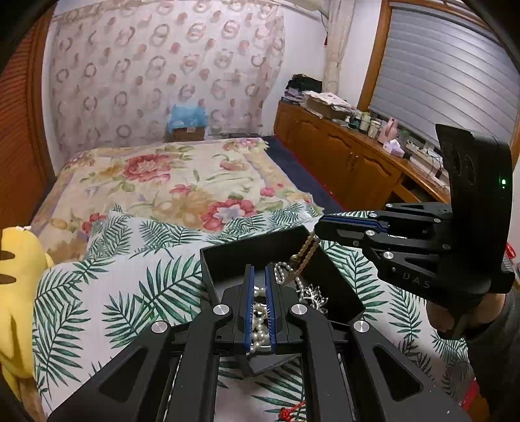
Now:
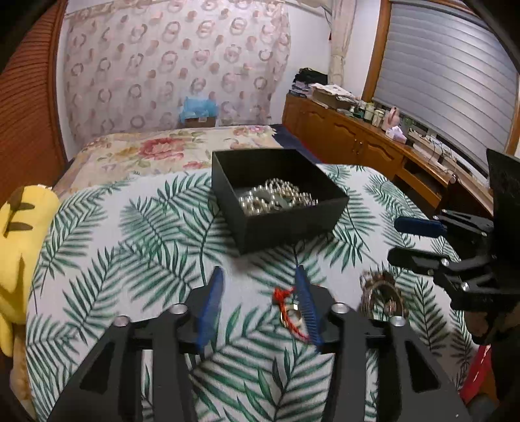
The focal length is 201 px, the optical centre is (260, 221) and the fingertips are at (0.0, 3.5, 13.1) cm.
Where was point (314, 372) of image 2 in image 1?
out of view
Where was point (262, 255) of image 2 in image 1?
[266, 374]
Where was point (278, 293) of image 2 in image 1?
[284, 412]
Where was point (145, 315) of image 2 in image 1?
out of view
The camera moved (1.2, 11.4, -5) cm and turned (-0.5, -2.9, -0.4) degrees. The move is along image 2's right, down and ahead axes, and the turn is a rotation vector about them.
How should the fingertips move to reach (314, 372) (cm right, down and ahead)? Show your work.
Match in image 1: out of view, so can't triangulate
Depth ≈ 12.3 cm
Right of the camera ≈ 4.4 cm
Down from the camera ≈ 12.2 cm
From the fingertips = (right, down, depth) - fingertips = (4.4, 12.2, 12.3) - (0.0, 3.5, 13.1) = (4.4, 8.7, -0.8) cm
Between the fingers? no
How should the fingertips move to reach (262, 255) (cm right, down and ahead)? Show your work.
Match in image 1: (266, 374)
Lens distortion: too large to triangulate
Depth ≈ 20.6 cm
Right of the camera = (x - centre x) * depth / focal length = (262 - 260) * 20.6 / 201 = 0.2 cm
Down from the camera = (y - centre y) * depth / focal length = (255 - 221) * 20.6 / 201 = 3.5 cm
From the fingertips = (right, down, depth) - fingertips = (0.2, 3.5, 20.6) - (0.0, 3.5, 13.1) = (0.2, 0.0, 7.5) cm
Between the fingers? no
